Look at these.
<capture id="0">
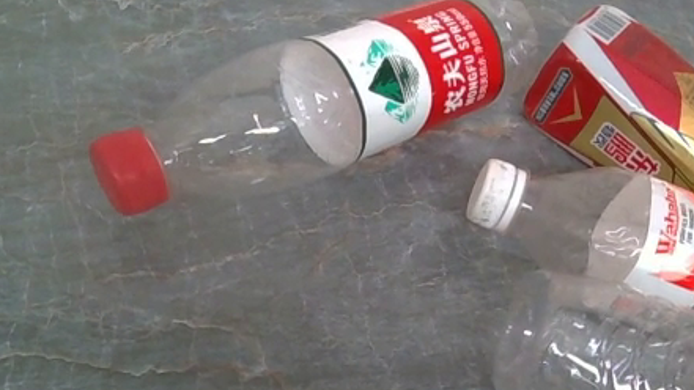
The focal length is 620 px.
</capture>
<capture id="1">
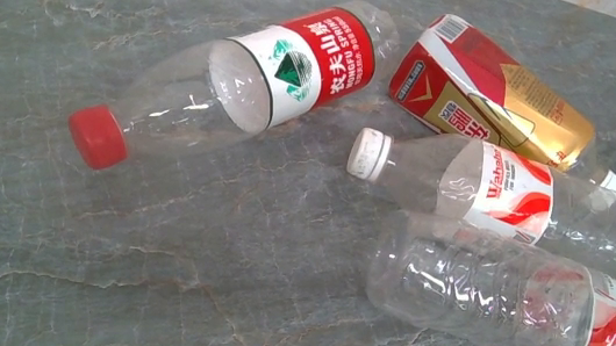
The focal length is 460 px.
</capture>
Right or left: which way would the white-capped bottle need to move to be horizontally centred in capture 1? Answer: Left
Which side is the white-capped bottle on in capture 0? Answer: Right
